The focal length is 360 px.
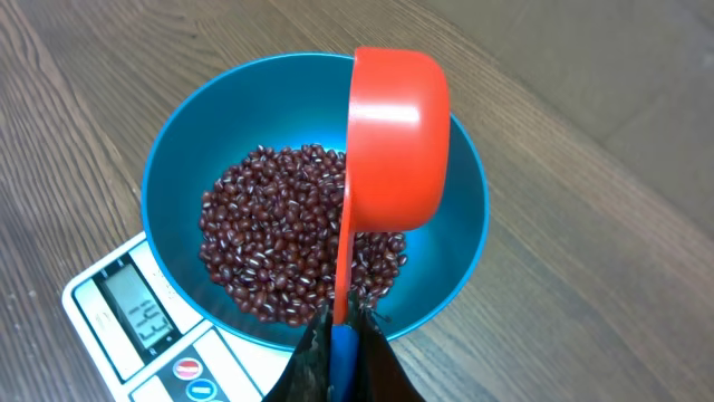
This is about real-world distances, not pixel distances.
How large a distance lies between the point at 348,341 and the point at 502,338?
0.719ft

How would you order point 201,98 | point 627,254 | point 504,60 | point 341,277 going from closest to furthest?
point 341,277, point 201,98, point 627,254, point 504,60

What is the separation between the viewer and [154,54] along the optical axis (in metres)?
0.337

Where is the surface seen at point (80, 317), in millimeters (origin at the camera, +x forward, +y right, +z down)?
(213, -162, 70)

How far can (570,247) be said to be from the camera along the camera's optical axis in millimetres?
300

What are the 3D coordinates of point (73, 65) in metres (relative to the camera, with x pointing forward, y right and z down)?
(0.318, -0.249, -0.119)

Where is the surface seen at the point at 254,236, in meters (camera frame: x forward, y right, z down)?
(0.204, -0.056, 0.021)

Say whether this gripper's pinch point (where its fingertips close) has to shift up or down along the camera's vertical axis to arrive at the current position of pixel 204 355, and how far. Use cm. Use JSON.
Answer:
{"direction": "down", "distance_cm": 5.5}

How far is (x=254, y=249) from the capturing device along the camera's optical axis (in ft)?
0.656

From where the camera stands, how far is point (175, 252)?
0.167 meters

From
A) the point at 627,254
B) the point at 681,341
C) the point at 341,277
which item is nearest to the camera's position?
the point at 341,277

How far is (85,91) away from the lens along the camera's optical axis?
0.307 meters

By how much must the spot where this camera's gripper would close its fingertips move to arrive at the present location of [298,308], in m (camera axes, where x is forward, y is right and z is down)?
(0.100, -0.030, 0.024)

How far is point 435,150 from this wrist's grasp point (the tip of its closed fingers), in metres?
0.054

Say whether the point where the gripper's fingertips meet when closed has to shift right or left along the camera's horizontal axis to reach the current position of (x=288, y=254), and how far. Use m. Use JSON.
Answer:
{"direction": "left", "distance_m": 0.036}

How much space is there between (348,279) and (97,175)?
26.6 centimetres

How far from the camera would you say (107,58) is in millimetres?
327

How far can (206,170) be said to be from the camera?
0.217 metres

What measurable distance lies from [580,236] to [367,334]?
29.8cm

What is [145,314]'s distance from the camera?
0.216 m

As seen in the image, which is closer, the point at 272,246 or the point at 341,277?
the point at 341,277

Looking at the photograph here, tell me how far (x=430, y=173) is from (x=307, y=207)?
5.08 inches

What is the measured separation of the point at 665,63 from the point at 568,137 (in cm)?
9.3

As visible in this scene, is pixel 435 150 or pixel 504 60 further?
pixel 504 60

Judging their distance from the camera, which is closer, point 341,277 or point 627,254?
point 341,277

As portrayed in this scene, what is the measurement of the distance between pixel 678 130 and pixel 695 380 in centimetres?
19.6

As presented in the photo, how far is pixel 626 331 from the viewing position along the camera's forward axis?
27.1cm
